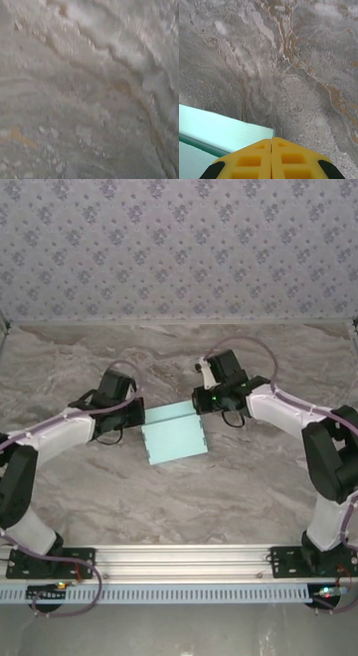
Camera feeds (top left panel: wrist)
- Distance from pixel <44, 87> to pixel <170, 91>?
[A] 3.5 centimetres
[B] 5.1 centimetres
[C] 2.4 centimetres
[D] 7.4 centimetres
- [D]
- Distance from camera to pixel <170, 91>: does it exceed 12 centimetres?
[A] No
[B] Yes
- [B]
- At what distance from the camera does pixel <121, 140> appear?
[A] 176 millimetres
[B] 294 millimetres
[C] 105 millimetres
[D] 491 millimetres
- [A]
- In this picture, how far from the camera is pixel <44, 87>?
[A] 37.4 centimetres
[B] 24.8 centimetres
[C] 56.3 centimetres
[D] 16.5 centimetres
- [D]
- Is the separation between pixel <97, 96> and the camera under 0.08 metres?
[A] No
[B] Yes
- [A]
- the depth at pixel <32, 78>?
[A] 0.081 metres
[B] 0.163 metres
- [B]
